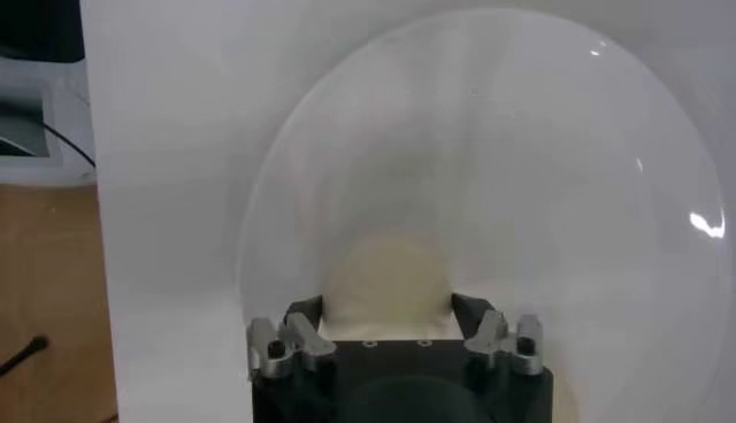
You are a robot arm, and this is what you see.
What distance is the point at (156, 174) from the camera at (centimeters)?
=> About 22.5 centimeters.
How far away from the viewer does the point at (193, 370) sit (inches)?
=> Somewhere near 9.2 inches.
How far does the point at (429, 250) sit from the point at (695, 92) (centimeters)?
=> Best guess: 22.2 centimeters.
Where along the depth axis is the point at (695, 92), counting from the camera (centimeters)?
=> Looks like 26.5 centimeters.
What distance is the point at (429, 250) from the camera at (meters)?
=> The point at (429, 250) sits about 0.243 meters away.
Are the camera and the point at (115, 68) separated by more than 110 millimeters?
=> yes
